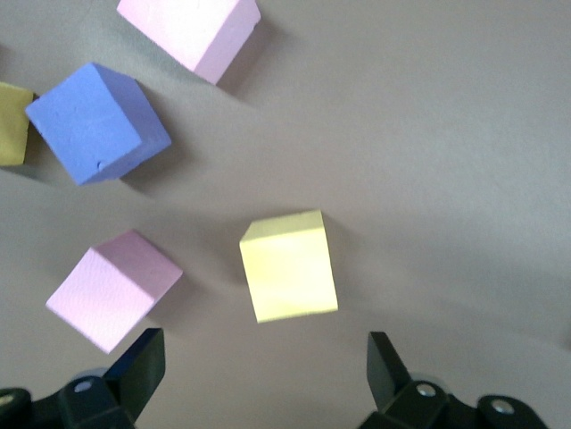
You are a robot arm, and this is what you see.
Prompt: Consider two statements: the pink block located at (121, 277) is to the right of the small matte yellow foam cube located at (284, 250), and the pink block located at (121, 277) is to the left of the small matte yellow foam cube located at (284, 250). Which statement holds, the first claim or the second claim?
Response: the second claim

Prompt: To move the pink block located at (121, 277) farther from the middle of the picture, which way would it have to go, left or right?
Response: left

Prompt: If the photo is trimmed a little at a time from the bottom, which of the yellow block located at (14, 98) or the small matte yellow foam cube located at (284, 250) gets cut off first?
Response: the small matte yellow foam cube

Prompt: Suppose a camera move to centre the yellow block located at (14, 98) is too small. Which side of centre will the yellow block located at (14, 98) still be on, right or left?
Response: left

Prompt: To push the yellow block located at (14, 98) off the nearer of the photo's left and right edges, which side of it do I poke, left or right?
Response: right

